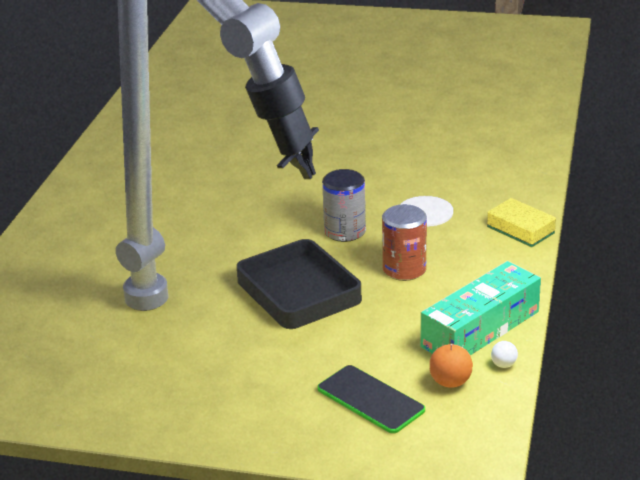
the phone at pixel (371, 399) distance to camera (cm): 197
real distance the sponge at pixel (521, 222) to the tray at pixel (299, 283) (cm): 41
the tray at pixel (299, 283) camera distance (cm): 225
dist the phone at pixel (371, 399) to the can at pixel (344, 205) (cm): 45
